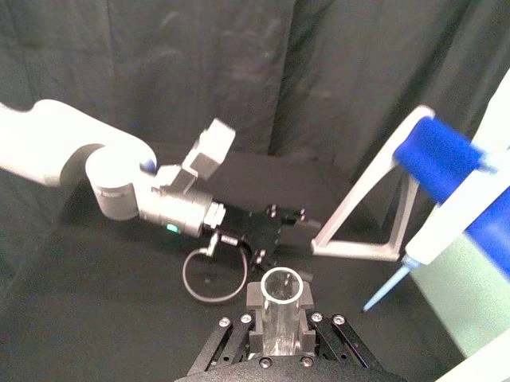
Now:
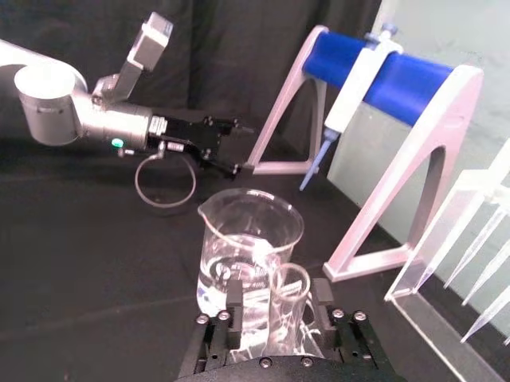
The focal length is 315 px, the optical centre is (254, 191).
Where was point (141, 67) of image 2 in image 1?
[196, 174]
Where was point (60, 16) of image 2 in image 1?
[159, 66]
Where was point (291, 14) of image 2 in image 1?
[396, 65]
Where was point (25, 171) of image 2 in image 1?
[97, 226]
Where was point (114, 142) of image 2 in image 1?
[169, 226]
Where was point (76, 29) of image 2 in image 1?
[171, 77]
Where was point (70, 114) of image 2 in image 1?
[131, 197]
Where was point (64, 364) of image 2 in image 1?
out of view
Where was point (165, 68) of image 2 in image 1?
[249, 115]
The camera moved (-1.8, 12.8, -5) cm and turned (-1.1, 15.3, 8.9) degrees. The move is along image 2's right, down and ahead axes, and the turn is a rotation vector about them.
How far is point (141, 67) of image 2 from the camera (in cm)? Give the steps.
Match in image 1: (196, 174)
Lens distortion: small
Corrected for the turn = (196, 174) rotated by (1.1, -15.3, -8.9) degrees = (100, 183)
Parallax in y = 183 - 67 = 116 px
Pixels from centre = 183 - 191 = -8 px
Depth = (focal length × move down - pixels from centre × move ahead) / parallax = (315 × 12.8 - (-8) × (-5)) / 116 = (4032 - 40) / 116 = 3992 / 116 = 34.4 cm
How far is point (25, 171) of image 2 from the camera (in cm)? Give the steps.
Match in image 1: (97, 226)
Lens distortion: small
Corrected for the turn = (97, 226) rotated by (1.1, -15.3, -8.9) degrees = (-17, 262)
Parallax in y = 262 - 171 = 91 px
Pixels from centre = 262 - 191 = 71 px
Depth = (focal length × move down - pixels from centre × move ahead) / parallax = (315 × 12.8 - 71 × (-5)) / 91 = (4032 - (-355)) / 91 = 4387 / 91 = 48.2 cm
